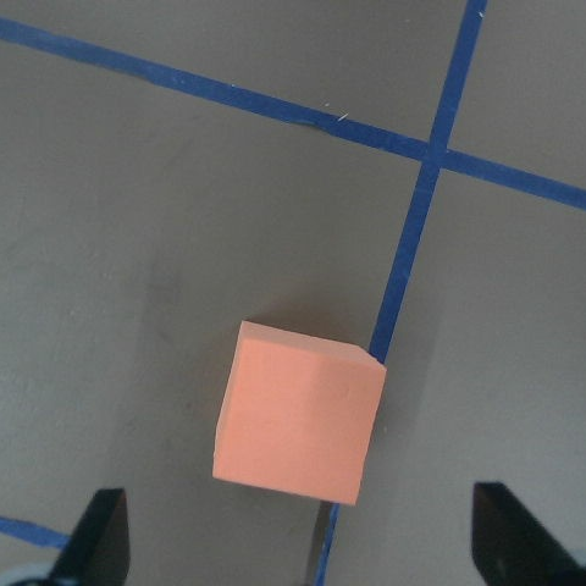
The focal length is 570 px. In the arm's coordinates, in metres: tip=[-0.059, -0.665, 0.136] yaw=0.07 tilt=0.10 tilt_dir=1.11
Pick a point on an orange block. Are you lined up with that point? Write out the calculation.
Orange block: pixel (304, 393)
Going straight down, the gripper lands at: (276, 433)
Gap right in the picture ≈ 0.012 m
Gap up in the picture ≈ 0.015 m
Picture right, in the arm's axes = (cos(yaw), sin(yaw)) = (cos(0.07), sin(0.07)) = (0.998, 0.070)
Picture up, in the arm's axes = (-sin(yaw), cos(yaw)) = (-0.070, 0.998)
Move = gap right × picture right + gap up × picture up = 0.012 × (0.998, 0.070) + 0.015 × (-0.070, 0.998) = (0.011, 0.016) m
Goal = tip + move = (-0.059, -0.665) + (0.011, 0.016) = (-0.048, -0.649) m
Length of the move = √(0.011² + 0.016²) = 0.019 m
Lined up (within 0.02 m)? 0.019 < 0.02, so yes
